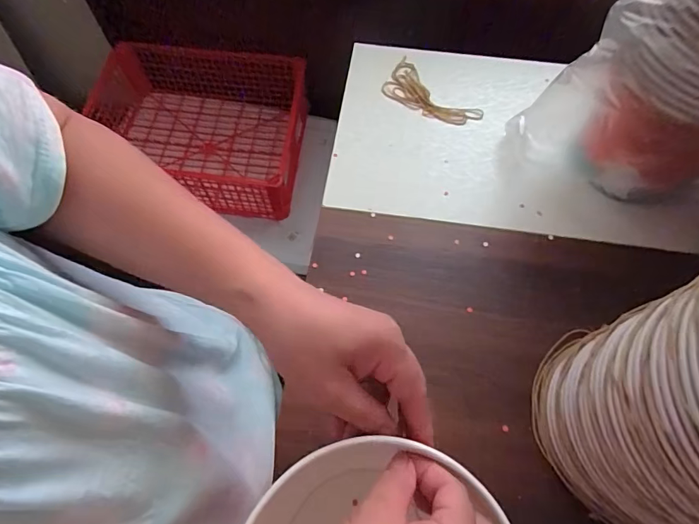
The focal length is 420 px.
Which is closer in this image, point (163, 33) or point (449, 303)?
point (449, 303)

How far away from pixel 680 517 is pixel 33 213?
42.8 cm

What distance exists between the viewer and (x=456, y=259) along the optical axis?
461 millimetres

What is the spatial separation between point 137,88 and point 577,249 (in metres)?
1.09

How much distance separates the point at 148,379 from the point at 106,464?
0.06 meters

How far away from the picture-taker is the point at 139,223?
0.884ft

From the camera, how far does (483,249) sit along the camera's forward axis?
1.537 ft

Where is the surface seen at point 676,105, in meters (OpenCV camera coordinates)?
(0.298, -0.142, 0.384)

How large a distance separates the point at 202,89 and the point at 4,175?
3.198 feet

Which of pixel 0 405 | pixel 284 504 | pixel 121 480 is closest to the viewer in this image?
pixel 0 405

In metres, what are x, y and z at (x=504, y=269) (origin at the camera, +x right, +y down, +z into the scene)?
(0.169, 0.008, 0.459)

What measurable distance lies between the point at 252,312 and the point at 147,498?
12.6 cm

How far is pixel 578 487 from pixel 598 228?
0.28 m

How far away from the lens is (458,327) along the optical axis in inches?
16.88

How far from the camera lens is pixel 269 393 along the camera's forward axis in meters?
0.43

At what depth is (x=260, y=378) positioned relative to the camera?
43.1cm

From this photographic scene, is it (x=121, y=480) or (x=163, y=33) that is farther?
(x=163, y=33)

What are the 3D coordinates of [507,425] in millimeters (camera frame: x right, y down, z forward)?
(143, 148, 381)

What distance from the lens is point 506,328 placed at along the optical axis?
431mm

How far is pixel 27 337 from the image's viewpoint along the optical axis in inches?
7.13

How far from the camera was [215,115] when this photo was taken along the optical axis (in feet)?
3.66

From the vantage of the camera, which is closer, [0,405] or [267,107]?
[0,405]

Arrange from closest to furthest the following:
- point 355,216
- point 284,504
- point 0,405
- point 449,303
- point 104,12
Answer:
point 0,405
point 284,504
point 449,303
point 355,216
point 104,12
